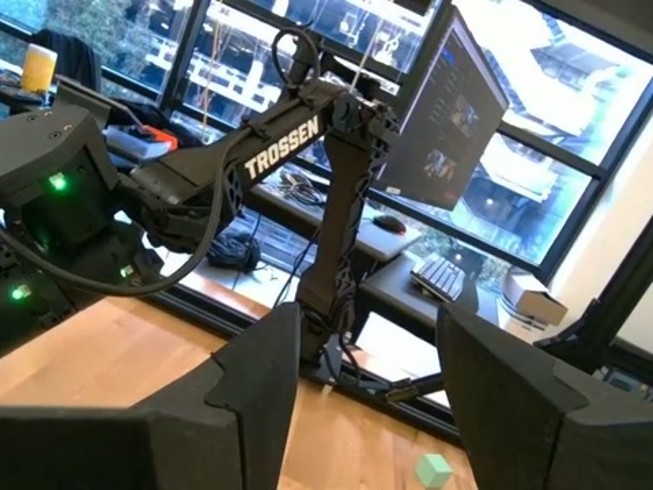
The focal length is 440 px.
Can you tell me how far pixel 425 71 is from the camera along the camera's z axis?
86.1 centimetres

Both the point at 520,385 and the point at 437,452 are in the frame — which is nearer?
the point at 520,385

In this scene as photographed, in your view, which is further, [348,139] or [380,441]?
[380,441]

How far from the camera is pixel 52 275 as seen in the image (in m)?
0.259

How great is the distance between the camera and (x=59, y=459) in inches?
1.39

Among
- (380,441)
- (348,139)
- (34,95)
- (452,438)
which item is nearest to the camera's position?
(348,139)

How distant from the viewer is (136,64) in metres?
3.392

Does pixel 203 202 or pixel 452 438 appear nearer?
pixel 203 202

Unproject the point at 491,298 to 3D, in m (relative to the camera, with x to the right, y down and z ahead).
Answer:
(0.577, 0.188, 1.526)

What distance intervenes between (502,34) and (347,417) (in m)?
3.421

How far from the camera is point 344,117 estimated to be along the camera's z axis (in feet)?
1.574

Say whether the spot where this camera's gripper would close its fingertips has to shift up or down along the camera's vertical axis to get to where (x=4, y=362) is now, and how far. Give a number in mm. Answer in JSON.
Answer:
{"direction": "down", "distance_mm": 105}

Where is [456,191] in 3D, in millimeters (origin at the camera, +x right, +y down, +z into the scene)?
(395, -163, 1336)

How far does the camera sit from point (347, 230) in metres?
0.586

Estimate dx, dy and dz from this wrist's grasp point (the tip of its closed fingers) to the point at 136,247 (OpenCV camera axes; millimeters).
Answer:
(-140, -19, 190)

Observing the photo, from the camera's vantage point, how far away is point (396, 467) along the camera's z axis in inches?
22.99

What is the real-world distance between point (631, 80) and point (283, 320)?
404.8cm

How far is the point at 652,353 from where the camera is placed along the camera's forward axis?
10.553 ft

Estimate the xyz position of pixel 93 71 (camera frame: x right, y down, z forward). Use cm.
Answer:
(-151.9, -113.0, 285.5)

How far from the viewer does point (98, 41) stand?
132.69 inches

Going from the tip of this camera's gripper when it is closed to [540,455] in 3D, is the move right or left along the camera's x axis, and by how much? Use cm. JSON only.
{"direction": "right", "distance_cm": 1.9}

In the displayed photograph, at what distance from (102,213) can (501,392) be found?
272 millimetres

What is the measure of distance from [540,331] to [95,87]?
3.587 meters

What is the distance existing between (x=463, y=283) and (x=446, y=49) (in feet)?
2.452

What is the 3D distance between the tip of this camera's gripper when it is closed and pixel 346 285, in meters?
0.544

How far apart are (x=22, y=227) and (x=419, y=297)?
97.5 centimetres

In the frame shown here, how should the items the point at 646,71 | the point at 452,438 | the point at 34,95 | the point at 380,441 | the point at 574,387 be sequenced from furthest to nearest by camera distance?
the point at 646,71 → the point at 34,95 → the point at 452,438 → the point at 380,441 → the point at 574,387
